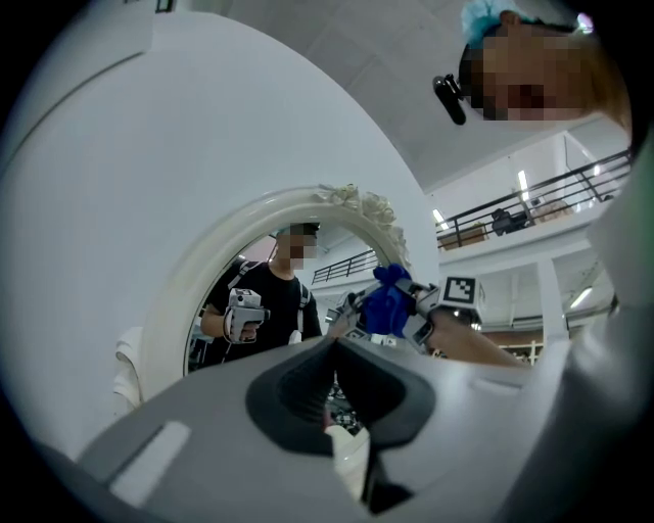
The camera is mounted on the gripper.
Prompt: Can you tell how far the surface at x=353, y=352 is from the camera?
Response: 8.9 cm

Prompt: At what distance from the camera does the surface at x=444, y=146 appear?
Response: 267.9 cm

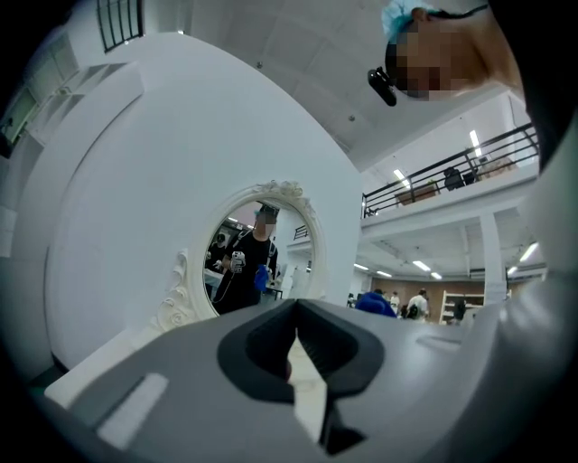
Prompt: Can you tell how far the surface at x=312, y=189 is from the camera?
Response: 70.0 cm

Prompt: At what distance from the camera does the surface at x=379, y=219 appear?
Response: 268.3 cm

